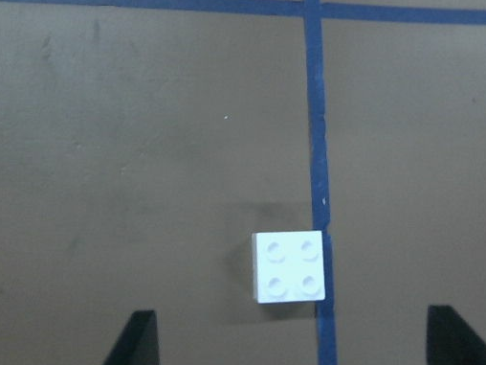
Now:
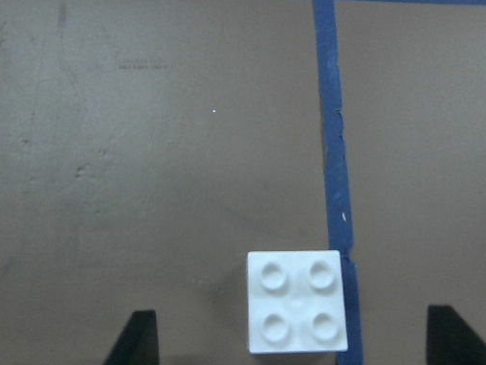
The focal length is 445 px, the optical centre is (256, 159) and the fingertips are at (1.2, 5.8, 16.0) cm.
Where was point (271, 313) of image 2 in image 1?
[273, 277]
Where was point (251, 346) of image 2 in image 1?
[259, 298]
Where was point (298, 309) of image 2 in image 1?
[292, 274]
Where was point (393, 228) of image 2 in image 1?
[360, 209]
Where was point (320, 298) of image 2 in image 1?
[307, 265]
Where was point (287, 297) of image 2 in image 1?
[284, 265]
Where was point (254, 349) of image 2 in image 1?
[261, 300]
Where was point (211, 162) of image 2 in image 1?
[224, 160]
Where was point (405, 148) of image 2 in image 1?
[372, 146]
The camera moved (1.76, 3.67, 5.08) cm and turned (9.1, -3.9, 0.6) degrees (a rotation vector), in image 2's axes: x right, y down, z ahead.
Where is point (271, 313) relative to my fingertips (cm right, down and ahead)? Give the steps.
In image 1: (273, 277)
Lens distortion: small
Without the rotation = (273, 277) rotated by (-9.1, 3.9, -0.6) degrees = (307, 357)
Disparity in y = 357 - 313 = 44 px
Pixels from centre = 357 - 159 = 198 px
Depth = (focal length * move down - pixels from centre * move ahead) / disparity = (445 * 3.67 - 198 * 5.08) / 44 = (1633.15 - 1005.84) / 44 = 627.31 / 44 = 14.3 cm
Right of the camera = (x - centre x) * depth / focal length = (271 - 256) * 14.3 / 445 = 0.5 cm
Down from the camera = (y - centre y) * depth / focal length = (313 - 159) * 14.3 / 445 = 4.9 cm
From the fingertips = (right, down, depth) - fingertips = (0.5, 4.9, 14.3) - (1.2, 5.8, 16.0) = (-0.7, -0.9, -1.7) cm
Would the fingertips close on that exact spot? maybe
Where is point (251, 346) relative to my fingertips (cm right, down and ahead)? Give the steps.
In image 1: (259, 298)
Lens distortion: small
Without the rotation = (259, 298) rotated by (-9.1, 3.9, -0.6) degrees = (293, 381)
Disparity in x = 293 - 251 = 42 px
Pixels from centre = 293 - 256 = 37 px
Depth = (focal length * move right - pixels from centre * move ahead) / disparity = (445 * 1.76 - 37 * 5.08) / 42 = (783.2 - 187.96) / 42 = 595.24 / 42 = 14.2 cm
Right of the camera = (x - centre x) * depth / focal length = (251 - 256) * 14.2 / 445 = -0.2 cm
Down from the camera = (y - centre y) * depth / focal length = (346 - 159) * 14.2 / 445 = 6.0 cm
From the fingertips = (right, down, depth) - fingertips = (-0.2, 6.0, 14.2) - (1.2, 5.8, 16.0) = (-1.4, 0.2, -1.8) cm
Would the fingertips close on that exact spot? yes
